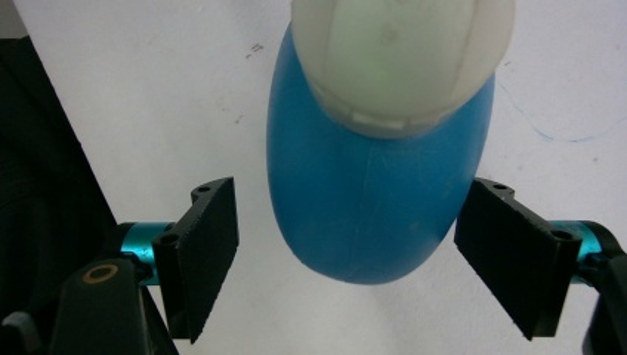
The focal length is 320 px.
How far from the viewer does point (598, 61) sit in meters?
0.22

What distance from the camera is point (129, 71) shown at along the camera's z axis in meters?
0.26

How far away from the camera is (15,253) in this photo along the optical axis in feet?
0.81

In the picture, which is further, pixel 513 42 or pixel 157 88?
pixel 157 88

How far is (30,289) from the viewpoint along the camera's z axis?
244mm

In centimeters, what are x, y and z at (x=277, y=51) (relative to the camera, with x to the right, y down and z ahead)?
(-2.7, -9.9, 24.8)

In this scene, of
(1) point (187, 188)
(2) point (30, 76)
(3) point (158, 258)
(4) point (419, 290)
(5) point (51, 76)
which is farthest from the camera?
(2) point (30, 76)

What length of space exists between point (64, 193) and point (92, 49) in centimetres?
12.5

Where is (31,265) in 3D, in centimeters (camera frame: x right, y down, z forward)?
(-21.8, 6.8, 24.8)

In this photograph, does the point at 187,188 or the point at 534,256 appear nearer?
the point at 534,256

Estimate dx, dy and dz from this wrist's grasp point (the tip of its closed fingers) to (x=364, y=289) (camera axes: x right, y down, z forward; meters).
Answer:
(0.027, 0.069, 0.111)

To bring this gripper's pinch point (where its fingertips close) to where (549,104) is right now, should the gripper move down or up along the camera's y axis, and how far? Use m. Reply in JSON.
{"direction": "up", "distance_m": 0.060}

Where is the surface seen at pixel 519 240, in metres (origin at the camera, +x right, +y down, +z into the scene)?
(0.049, 0.015, 0.075)

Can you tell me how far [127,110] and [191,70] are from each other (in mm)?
61

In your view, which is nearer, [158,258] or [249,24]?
[158,258]

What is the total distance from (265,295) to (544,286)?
0.19 meters

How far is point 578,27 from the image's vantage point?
0.23 m

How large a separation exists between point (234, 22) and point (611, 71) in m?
0.28

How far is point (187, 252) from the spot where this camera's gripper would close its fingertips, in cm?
5.7

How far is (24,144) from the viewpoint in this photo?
28.5cm

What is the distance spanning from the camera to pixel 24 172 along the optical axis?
0.885 ft

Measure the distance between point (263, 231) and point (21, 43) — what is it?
308 mm

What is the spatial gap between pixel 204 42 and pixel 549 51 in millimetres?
258

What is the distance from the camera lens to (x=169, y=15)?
0.26 metres

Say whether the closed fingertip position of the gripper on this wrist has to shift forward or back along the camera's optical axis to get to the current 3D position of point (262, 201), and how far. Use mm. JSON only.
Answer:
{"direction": "forward", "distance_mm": 125}

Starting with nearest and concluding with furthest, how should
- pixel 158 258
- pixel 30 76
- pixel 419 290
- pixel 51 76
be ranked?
pixel 158 258 < pixel 419 290 < pixel 51 76 < pixel 30 76

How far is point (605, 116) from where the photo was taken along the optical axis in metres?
0.22
